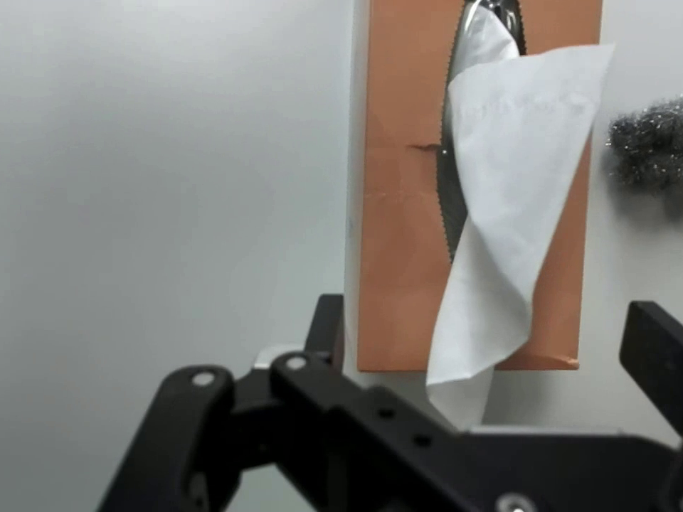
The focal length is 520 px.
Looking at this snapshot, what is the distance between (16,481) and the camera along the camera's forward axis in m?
0.371

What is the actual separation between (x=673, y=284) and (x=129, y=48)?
426 millimetres

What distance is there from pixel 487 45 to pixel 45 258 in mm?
305

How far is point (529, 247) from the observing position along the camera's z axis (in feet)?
0.469

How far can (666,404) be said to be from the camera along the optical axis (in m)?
0.129

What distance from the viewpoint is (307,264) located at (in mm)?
372

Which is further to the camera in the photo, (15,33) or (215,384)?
(15,33)

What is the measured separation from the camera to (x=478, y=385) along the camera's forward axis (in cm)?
18.6

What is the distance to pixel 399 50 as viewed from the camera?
0.242 meters

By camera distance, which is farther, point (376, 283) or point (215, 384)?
point (376, 283)

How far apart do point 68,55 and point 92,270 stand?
0.458 feet

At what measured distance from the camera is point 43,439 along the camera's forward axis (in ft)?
1.214

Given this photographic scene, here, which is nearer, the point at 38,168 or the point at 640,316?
the point at 640,316

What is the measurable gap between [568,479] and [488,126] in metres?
0.119

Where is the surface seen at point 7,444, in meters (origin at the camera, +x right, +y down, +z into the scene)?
(-0.221, 0.125, 0.369)

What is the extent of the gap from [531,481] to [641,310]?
0.301ft

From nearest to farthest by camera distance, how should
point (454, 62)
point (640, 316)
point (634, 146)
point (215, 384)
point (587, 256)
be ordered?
point (215, 384) < point (640, 316) < point (454, 62) < point (634, 146) < point (587, 256)

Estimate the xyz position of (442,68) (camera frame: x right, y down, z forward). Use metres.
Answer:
(0.048, -0.088, 0.243)

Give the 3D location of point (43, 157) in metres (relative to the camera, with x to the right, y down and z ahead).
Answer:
(-0.192, -0.064, 0.357)

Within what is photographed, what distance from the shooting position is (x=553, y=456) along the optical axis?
0.087 metres

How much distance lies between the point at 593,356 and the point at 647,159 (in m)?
0.153

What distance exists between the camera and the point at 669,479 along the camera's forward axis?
71mm

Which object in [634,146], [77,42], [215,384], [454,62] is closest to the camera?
[215,384]
